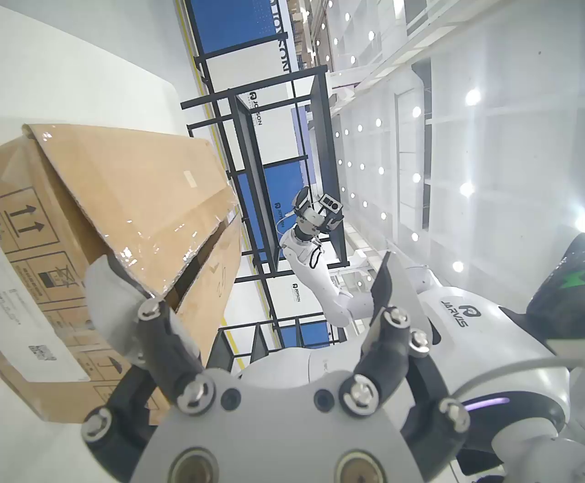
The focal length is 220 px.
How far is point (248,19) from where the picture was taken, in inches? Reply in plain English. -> From the viewpoint of this photo, point (248,19) is 95.1 in away.
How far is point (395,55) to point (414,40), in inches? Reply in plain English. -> The direct distance between point (395,55) and point (414,40) works out to 15.0 in.
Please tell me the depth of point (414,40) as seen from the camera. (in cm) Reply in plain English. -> Measured from the camera, point (414,40) is 352.3 cm away.
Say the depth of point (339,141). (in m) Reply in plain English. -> The z-distance from the camera to point (339,141) is 6.402 m.
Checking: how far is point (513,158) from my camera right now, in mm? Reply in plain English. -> Point (513,158) sits 3180 mm from the camera.
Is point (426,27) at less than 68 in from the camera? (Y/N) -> N
